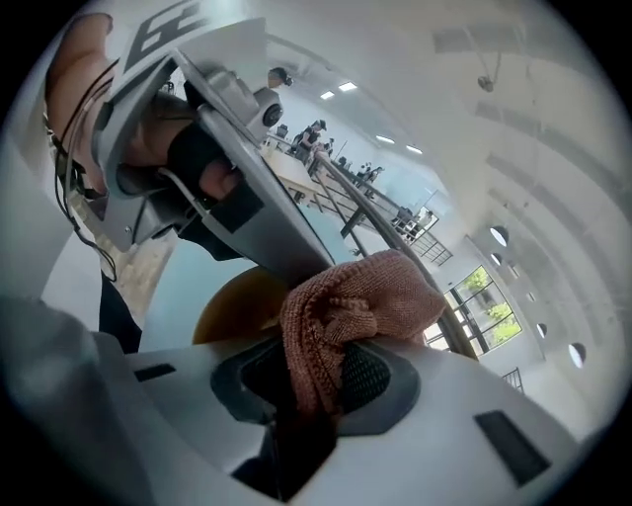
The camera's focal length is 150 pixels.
Say whether the surface at x=439, y=320 sits closer to the lens than the surface at x=422, y=320 does.
Answer:
No
Say whether the surface at x=416, y=191 sits closer to the lens than the surface at x=445, y=163 does.
Answer:
No
Say whether the surface at x=342, y=249 sits closer to the lens than the surface at x=436, y=214 does.
Answer:
Yes
Estimate the distance from the camera to the surface at x=380, y=328.
Answer:
Approximately 8.6 centimetres
Can you estimate how far the surface at x=436, y=214 is from the surface at x=380, y=328?
Answer:
Approximately 594.6 centimetres
